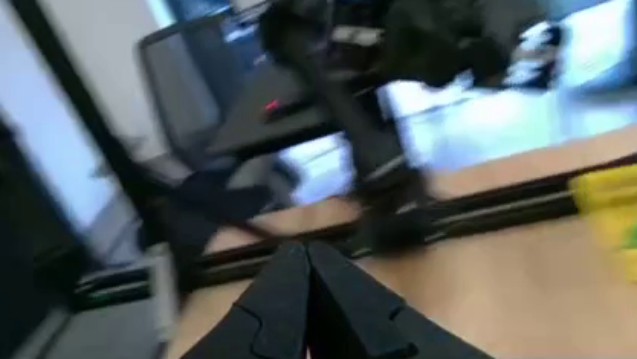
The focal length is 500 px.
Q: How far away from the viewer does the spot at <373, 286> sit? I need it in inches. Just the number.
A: 3.3
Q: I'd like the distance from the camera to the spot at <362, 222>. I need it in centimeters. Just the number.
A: 79.9
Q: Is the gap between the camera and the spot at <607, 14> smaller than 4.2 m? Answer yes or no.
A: Yes.
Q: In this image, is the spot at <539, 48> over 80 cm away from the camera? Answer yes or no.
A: No.
